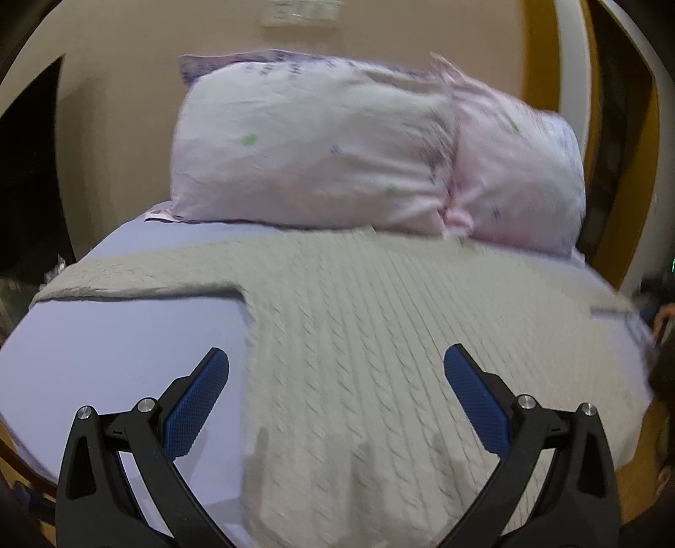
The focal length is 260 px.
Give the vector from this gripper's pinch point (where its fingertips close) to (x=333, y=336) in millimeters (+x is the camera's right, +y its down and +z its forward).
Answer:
(-3, 21, 100)

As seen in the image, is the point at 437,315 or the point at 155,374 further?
the point at 437,315

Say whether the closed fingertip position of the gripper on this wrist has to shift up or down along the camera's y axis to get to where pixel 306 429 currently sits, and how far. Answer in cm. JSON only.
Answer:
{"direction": "down", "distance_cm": 6.6}

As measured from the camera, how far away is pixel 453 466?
0.410 feet

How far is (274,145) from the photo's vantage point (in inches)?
13.53

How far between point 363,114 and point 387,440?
41.7cm

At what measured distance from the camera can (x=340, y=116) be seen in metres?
0.35

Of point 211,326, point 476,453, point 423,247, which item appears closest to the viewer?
point 476,453

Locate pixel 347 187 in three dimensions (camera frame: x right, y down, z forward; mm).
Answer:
(18, -133, 381)

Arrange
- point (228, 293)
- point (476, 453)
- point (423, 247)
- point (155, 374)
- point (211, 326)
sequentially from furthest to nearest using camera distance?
point (423, 247) > point (228, 293) > point (211, 326) > point (155, 374) > point (476, 453)

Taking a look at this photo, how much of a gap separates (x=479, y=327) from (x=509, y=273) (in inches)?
7.63

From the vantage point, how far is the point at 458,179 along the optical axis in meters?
0.45

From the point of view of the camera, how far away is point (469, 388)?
8.4 cm

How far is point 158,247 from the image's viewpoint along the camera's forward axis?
310 mm

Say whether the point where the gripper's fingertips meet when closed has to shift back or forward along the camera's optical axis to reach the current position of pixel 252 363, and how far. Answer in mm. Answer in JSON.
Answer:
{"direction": "forward", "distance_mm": 57}

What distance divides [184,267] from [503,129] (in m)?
0.61

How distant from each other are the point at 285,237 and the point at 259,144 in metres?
0.15

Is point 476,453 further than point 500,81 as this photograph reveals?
No

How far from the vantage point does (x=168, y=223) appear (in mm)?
378

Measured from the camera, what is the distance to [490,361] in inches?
8.41

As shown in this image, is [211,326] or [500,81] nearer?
[211,326]

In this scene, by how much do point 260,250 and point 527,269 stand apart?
0.48m

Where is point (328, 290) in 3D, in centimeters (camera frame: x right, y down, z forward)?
(-0.8, 1.7, 28.8)

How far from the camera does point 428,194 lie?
1.391 ft

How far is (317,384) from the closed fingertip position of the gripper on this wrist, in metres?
0.07

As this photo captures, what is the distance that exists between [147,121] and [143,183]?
0.16 meters

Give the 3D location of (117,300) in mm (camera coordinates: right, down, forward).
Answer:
(-245, 29, 214)
